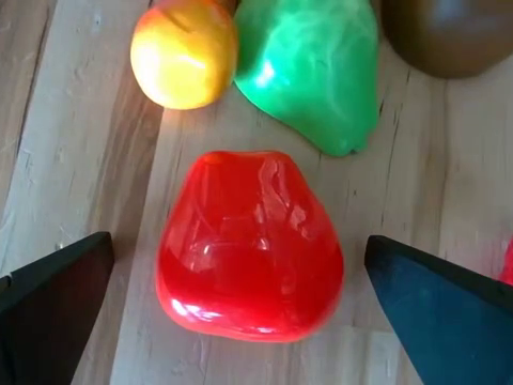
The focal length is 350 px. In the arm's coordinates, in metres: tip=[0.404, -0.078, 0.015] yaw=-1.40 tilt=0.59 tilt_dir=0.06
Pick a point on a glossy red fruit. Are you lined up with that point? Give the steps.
Glossy red fruit: pixel (250, 244)
Spot straight below the gripper: (239, 256)
Offset right in the image ≈ -0.001 m
Offset up in the image ≈ 0.001 m
Image right, in the arm's axes = (cos(yaw), sin(yaw)) = (cos(-1.40), sin(-1.40)) = (0.170, -0.985)
Image up, in the arm's axes = (-sin(yaw), cos(yaw)) = (0.985, 0.170)
Move = offset right * image right + offset up * image up = -0.001 * (0.170, -0.985) + 0.001 * (0.985, 0.170) = (0.001, 0.001) m
New position = tip + move = (0.404, -0.078) + (0.001, 0.001) = (0.405, -0.077) m
Distance to move = sqrt(0.001^2 + 0.001^2) = 0.001 m
Lined up (within 0.02 m)? 0.001 < 0.02, so yes
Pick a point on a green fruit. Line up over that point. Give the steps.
Green fruit: pixel (316, 70)
Spot straight below the gripper: (239, 256)
Offset right in the image ≈ 0.019 m
Offset up in the image ≈ 0.051 m
Image right, in the arm's axes = (cos(yaw), sin(yaw)) = (cos(-1.40), sin(-1.40)) = (0.170, -0.985)
Image up, in the arm's axes = (-sin(yaw), cos(yaw)) = (0.985, 0.170)
Move = offset right * image right + offset up * image up = 0.019 * (0.170, -0.985) + 0.051 * (0.985, 0.170) = (0.053, -0.010) m
New position = tip + move = (0.404, -0.078) + (0.053, -0.010) = (0.457, -0.088) m
Distance to move = sqrt(0.053^2 + (-0.010)^2) = 0.054 m
Lined up before the move (within 0.02 m)? 0.054 >= 0.02, so no
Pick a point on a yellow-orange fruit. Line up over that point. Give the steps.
Yellow-orange fruit: pixel (183, 54)
Spot straight below the gripper: (239, 256)
Offset right in the image ≈ -0.019 m
Offset up in the image ≈ 0.051 m
Image right, in the arm's axes = (cos(yaw), sin(yaw)) = (cos(-1.40), sin(-1.40)) = (0.170, -0.985)
Image up, in the arm's axes = (-sin(yaw), cos(yaw)) = (0.985, 0.170)
Move = offset right * image right + offset up * image up = -0.019 * (0.170, -0.985) + 0.051 * (0.985, 0.170) = (0.047, 0.027) m
New position = tip + move = (0.404, -0.078) + (0.047, 0.027) = (0.451, -0.051) m
Distance to move = sqrt(0.047^2 + 0.027^2) = 0.054 m
Lined up before the move (within 0.02 m)? 0.054 >= 0.02, so no
